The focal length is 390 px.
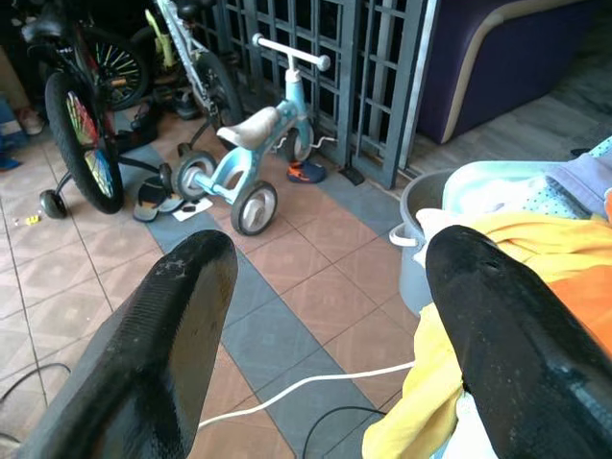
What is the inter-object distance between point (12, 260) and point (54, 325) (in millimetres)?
304

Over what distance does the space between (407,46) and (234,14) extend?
878 millimetres

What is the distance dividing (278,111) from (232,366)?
0.756 metres

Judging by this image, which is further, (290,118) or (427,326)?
(290,118)

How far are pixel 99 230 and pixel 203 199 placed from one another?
329mm

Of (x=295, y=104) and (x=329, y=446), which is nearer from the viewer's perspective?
(x=329, y=446)

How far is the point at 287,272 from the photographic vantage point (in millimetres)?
1081

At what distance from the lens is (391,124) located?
115.3cm

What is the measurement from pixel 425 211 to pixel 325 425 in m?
0.600

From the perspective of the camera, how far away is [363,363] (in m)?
0.900

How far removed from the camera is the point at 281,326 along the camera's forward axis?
0.971 m

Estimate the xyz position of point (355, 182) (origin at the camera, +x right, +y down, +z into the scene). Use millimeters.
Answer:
(169, -158, 1327)

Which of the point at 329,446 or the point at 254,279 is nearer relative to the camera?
the point at 329,446

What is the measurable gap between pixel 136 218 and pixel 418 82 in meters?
0.953

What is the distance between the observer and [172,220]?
4.051 feet

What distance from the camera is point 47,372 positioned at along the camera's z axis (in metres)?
0.900

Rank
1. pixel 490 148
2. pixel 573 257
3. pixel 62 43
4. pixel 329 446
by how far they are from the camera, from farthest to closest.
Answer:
pixel 490 148 > pixel 62 43 > pixel 329 446 > pixel 573 257

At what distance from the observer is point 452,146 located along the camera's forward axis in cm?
142.1

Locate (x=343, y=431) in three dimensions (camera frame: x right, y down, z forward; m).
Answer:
(0.077, 0.418, 0.802)

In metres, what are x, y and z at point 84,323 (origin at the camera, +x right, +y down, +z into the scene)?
(-0.562, 0.238, 0.987)

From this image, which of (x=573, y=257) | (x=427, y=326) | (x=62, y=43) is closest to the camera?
(x=573, y=257)

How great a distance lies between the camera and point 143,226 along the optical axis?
4.003 feet

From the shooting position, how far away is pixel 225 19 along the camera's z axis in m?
1.605
